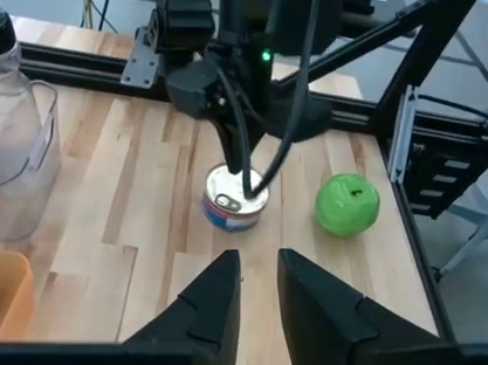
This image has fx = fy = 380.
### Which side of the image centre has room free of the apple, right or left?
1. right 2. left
2

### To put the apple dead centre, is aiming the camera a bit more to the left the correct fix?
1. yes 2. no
2

